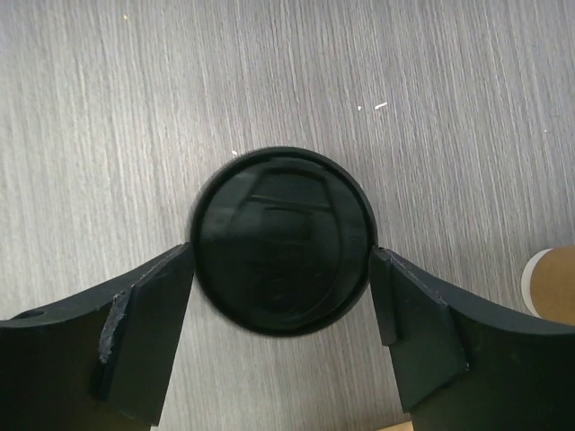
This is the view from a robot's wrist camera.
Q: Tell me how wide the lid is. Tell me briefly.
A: About 8.0 cm.
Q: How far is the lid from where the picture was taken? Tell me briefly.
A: Approximately 15.6 cm.
